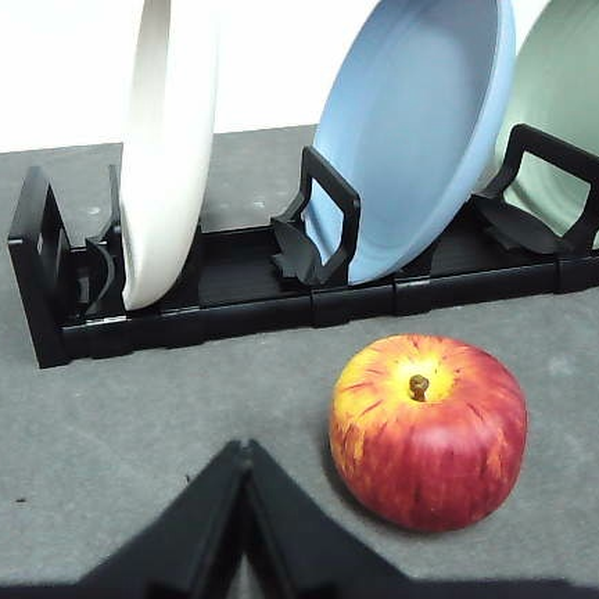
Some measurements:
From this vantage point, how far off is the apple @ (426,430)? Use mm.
219 mm
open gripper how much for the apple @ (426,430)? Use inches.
2.8 in
